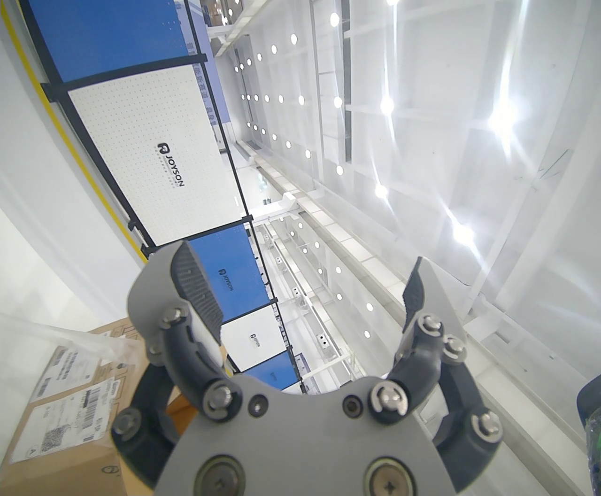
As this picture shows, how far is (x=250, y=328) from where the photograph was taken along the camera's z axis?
11.862 feet

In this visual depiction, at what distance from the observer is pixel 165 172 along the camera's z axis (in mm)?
2028

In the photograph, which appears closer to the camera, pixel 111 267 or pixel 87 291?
pixel 87 291

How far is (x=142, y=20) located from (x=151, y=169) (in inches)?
42.90

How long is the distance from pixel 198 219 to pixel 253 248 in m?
0.916

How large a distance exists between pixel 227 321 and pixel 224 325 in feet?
0.272

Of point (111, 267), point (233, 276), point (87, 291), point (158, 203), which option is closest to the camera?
point (87, 291)

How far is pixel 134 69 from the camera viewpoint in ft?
5.162

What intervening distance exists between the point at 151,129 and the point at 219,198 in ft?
2.679

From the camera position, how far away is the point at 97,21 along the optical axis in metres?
1.336

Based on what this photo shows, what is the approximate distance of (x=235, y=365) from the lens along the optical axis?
3.966 metres

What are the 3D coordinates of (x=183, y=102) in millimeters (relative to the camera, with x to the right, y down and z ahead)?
(-1035, -1220, 1817)

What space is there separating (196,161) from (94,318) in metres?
1.987

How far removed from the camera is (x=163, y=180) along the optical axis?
2.053 meters

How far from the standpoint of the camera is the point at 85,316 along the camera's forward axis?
43.7cm

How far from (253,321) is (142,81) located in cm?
313.9

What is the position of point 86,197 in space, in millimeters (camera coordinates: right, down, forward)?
(-1680, -383, 1610)

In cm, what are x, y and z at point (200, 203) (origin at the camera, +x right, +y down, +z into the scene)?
(-110.6, -46.7, 230.6)

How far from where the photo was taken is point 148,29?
148.0cm

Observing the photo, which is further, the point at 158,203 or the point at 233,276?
the point at 233,276

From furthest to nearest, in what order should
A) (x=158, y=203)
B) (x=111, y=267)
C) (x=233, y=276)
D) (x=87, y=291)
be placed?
(x=233, y=276) > (x=158, y=203) > (x=111, y=267) > (x=87, y=291)

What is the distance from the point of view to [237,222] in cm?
259.2
